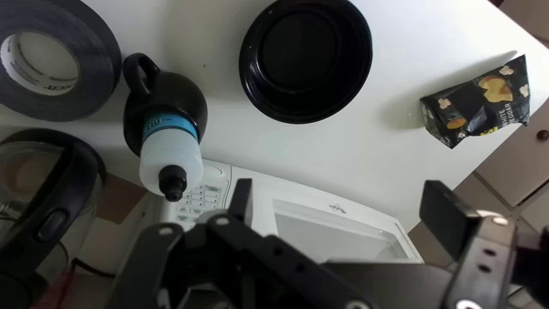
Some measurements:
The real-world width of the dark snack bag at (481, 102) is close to 9.4 centimeters.
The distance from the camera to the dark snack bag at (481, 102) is 50.9 centimeters.
